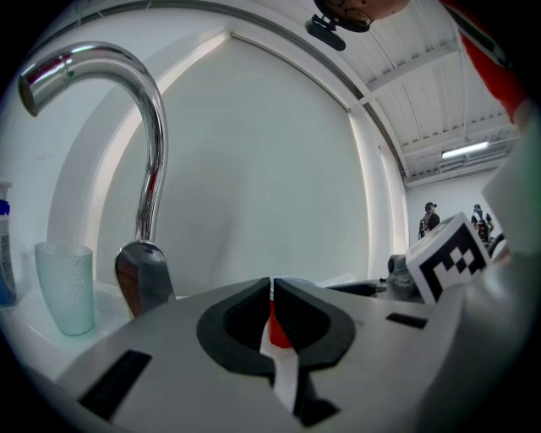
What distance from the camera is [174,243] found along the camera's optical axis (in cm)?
28.1

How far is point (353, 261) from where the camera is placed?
731mm

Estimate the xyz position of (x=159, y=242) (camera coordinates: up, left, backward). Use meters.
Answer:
(-0.067, 0.284, -0.261)

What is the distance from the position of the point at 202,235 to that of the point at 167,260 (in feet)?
0.375

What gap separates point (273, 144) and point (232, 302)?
0.552 meters

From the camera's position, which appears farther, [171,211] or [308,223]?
[308,223]

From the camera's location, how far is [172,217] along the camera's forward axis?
0.940 ft

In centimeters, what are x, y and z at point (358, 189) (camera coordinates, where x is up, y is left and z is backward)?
(20.7, -69.6, -88.6)

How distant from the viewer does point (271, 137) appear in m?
0.493

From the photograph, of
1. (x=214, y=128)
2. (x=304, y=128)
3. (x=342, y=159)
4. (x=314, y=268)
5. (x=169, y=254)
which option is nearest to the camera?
(x=169, y=254)

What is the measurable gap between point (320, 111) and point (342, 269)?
3.710 ft

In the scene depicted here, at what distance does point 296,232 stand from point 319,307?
0.434 m

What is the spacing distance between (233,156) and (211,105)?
24.5 cm

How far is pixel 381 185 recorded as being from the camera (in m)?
0.895

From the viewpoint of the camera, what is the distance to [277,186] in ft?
1.549

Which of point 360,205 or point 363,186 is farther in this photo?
point 363,186

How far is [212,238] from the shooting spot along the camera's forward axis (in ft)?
1.096

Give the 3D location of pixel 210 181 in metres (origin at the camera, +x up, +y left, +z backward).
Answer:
(0.102, 0.179, -0.349)

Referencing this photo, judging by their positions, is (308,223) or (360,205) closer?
(308,223)

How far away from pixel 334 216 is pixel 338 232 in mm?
94

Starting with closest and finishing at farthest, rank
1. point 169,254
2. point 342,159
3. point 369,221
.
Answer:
point 169,254
point 342,159
point 369,221

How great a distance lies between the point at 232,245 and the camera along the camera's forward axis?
360mm

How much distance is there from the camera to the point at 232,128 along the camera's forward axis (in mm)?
404
